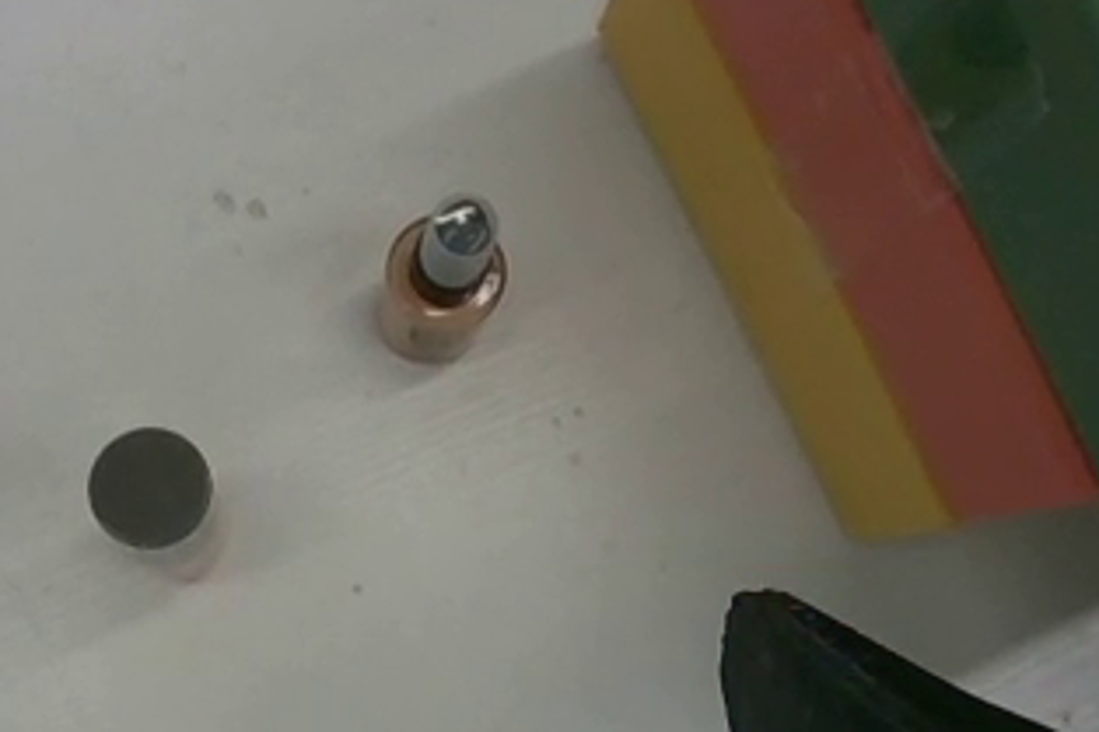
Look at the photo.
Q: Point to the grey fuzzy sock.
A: not found
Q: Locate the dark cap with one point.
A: <152, 488>
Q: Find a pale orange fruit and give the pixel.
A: not in this picture
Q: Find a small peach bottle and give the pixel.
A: <442, 278>
